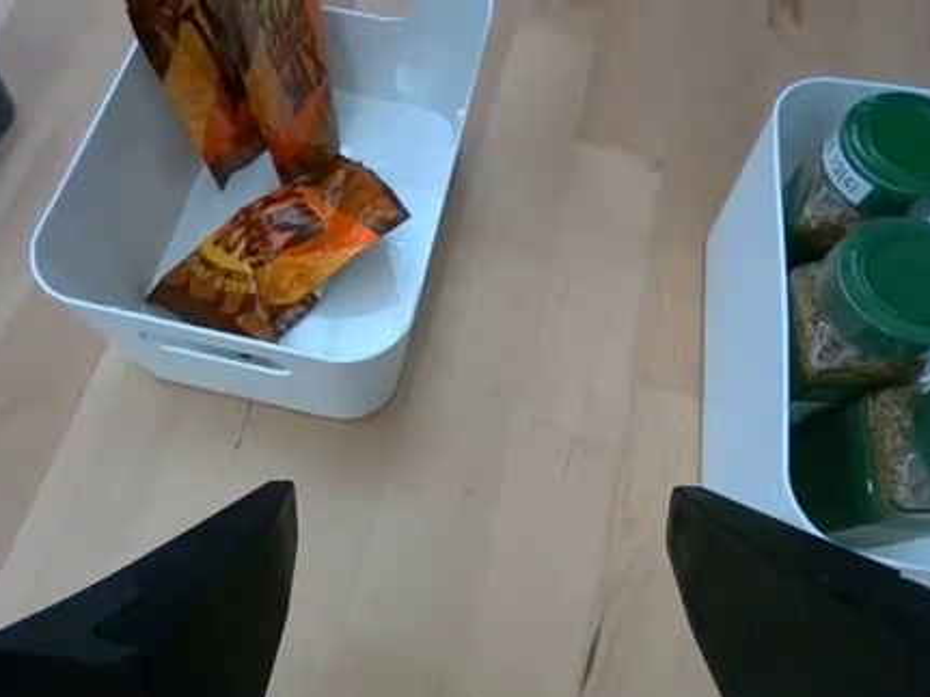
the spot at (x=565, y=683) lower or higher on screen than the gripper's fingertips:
Lower.
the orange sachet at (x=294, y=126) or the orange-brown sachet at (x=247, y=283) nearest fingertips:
The orange-brown sachet.
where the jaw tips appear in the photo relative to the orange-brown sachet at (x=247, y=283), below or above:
Below.
